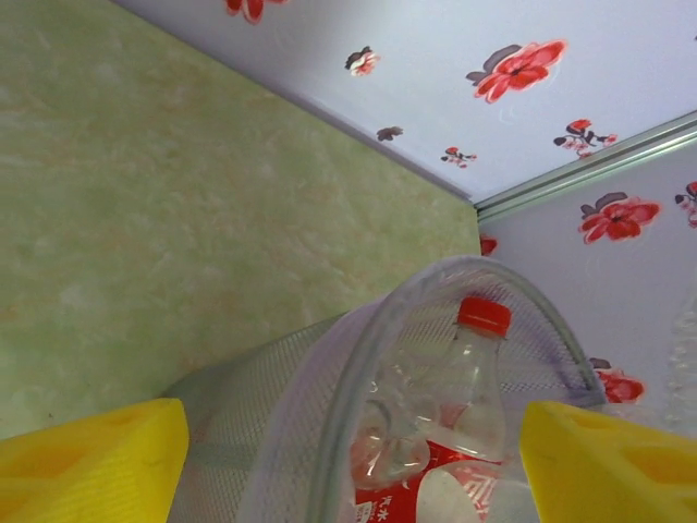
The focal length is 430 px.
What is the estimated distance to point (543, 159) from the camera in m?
0.733

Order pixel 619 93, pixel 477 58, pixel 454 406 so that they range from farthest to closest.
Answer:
pixel 619 93, pixel 477 58, pixel 454 406

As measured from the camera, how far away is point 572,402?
0.945 feet

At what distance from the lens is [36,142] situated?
349 mm

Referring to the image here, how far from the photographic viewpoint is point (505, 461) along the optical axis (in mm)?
231

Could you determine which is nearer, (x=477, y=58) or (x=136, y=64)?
(x=136, y=64)

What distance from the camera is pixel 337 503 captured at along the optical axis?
125 millimetres

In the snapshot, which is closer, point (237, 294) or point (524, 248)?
point (237, 294)

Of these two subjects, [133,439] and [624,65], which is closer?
[133,439]

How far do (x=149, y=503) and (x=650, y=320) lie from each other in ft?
2.423

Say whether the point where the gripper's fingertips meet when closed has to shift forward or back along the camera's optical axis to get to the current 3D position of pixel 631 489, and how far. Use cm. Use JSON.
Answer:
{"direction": "back", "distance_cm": 3.5}

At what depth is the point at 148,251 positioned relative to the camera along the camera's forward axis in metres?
0.387

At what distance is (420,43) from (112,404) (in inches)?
19.52

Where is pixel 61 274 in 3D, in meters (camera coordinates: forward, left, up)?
(0.336, 0.227, -0.010)

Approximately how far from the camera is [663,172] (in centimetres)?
66.3

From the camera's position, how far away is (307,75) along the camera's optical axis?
0.551m

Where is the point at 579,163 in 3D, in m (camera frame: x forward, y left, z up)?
(0.735, -0.400, 0.168)

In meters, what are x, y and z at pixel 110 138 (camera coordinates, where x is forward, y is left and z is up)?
(0.391, 0.219, 0.113)

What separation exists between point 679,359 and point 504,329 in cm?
51.8

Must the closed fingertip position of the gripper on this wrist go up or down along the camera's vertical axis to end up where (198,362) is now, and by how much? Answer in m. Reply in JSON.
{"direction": "down", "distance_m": 0.063}

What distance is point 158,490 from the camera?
0.273 ft

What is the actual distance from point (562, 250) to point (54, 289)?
74.3 centimetres

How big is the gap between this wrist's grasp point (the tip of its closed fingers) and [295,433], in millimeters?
71

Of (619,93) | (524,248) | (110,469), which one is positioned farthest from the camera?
(524,248)

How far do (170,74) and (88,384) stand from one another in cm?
32.0

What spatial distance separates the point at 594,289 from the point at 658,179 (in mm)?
197

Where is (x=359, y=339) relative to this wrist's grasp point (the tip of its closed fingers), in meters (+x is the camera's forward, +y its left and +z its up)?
(0.063, -0.003, 0.001)
